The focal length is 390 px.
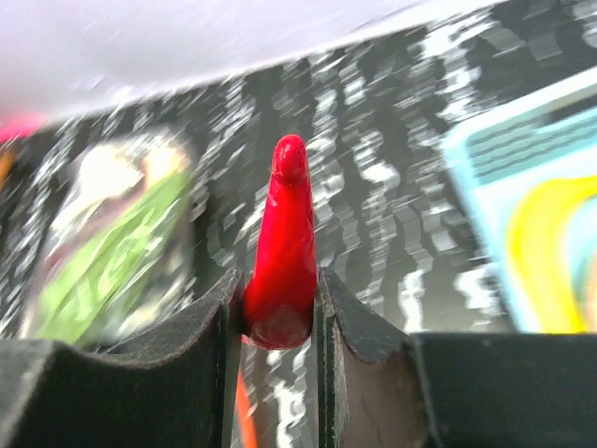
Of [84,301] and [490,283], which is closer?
[490,283]

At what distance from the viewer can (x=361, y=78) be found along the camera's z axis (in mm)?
427

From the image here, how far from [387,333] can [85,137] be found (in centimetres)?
65.2

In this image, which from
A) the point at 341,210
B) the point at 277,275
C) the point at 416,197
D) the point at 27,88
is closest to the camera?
the point at 277,275

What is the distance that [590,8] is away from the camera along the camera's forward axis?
0.348 m

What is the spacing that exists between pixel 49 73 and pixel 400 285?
58.1 cm

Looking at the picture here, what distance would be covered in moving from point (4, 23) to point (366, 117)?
0.468m

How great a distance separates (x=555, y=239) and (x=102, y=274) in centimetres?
38.9

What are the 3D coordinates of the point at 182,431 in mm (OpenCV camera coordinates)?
(-21, 38, 71)

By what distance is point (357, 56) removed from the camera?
17.34 inches

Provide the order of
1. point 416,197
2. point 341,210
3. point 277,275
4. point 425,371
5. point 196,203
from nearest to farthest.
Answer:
1. point 425,371
2. point 277,275
3. point 416,197
4. point 341,210
5. point 196,203

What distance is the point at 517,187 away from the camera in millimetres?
315

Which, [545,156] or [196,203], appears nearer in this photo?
[545,156]

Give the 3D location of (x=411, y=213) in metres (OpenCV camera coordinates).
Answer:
(0.101, -0.009, 0.349)

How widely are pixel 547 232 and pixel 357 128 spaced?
0.201 meters

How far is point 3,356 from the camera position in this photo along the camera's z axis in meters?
0.033

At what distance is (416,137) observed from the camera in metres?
0.374

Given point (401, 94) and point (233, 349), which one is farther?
point (401, 94)

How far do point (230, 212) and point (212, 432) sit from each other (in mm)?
350

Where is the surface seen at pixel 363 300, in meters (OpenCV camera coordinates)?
(0.057, 0.067, 0.339)

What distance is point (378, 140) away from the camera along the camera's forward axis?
0.390 meters

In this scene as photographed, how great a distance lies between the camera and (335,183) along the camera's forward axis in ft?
1.289

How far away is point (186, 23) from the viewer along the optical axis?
46.1 cm
